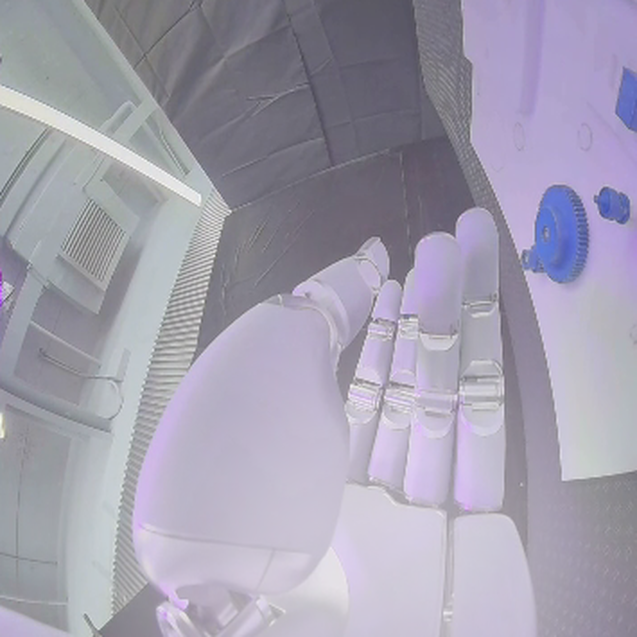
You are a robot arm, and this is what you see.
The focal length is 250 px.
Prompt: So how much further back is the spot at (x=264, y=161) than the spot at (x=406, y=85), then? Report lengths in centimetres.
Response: 28.0

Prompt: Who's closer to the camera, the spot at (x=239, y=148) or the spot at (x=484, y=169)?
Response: spot at (x=484, y=169)

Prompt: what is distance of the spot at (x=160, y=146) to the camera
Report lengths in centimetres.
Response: 204.5

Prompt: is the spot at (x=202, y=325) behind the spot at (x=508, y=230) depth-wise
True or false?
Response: true

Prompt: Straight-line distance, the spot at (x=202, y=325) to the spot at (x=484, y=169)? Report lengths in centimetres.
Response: 115.2

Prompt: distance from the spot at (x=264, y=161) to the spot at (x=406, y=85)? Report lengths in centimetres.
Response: 77.0

